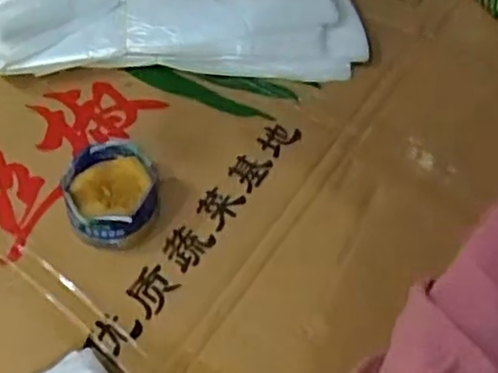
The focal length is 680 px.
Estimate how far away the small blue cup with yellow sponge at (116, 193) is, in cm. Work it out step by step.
Endpoints: (112, 139), (111, 248)
True size ≈ 8.2 cm
Size in pixels = √((112 - 111)² + (248 - 139)²) = 109 px
Depth = focal length × true size / size in pixels = 680 × 8.2 / 109 = 51.2 cm
